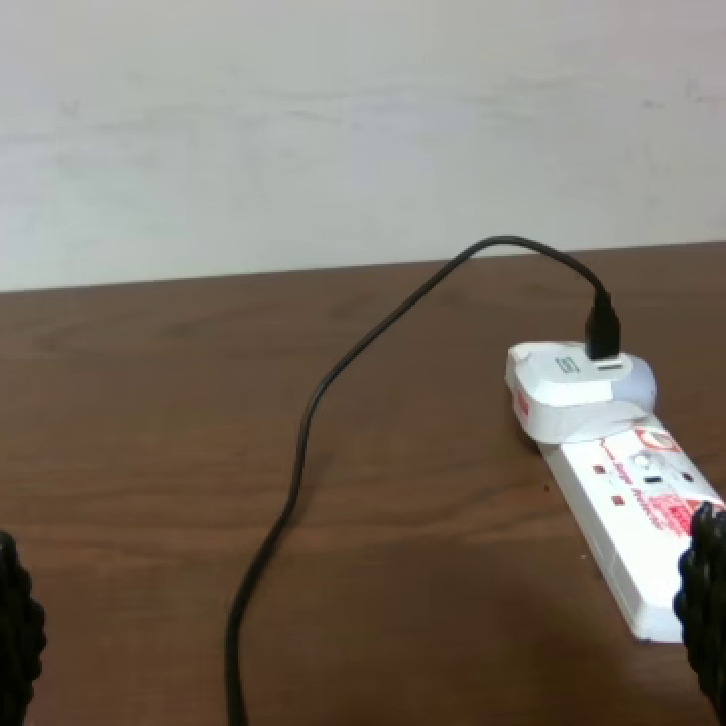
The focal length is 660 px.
> Please say if the adapter at (x=579, y=384) is on the left or right of the tool.
Right.
> How far should I advance the hand so its fingertips are level with the adapter at (x=579, y=384)? Roughly is fine.
22 centimeters.
